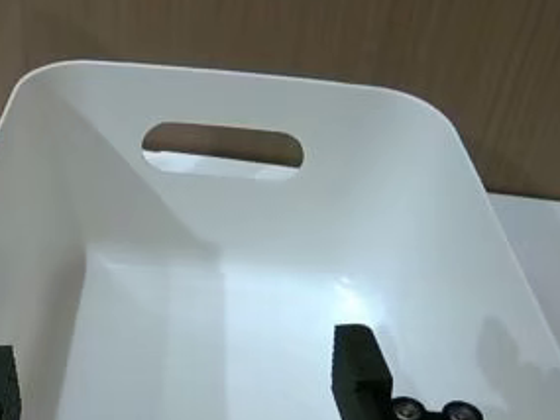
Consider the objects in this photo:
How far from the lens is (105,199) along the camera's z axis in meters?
0.392

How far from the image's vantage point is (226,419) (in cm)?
35.7

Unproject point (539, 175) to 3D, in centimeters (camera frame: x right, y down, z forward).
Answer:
(16.1, -2.3, 51.8)

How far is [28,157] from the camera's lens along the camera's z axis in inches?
13.33

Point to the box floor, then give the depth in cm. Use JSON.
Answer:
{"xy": [219, 295], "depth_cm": 40.7}

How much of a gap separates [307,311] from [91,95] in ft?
0.508

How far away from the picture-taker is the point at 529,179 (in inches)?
20.49

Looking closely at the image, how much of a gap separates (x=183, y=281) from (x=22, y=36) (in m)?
0.180

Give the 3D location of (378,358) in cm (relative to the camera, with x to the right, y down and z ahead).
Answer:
(1.9, 2.9, 16.2)

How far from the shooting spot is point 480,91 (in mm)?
477

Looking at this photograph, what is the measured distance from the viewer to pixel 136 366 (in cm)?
36.9

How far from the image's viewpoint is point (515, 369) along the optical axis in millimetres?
281

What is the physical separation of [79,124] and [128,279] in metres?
0.090

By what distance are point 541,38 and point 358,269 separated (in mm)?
172

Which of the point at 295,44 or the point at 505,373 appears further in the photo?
the point at 295,44

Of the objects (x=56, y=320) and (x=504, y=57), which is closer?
(x=56, y=320)

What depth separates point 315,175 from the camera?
39.4 centimetres

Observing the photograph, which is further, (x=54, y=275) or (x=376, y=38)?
(x=376, y=38)
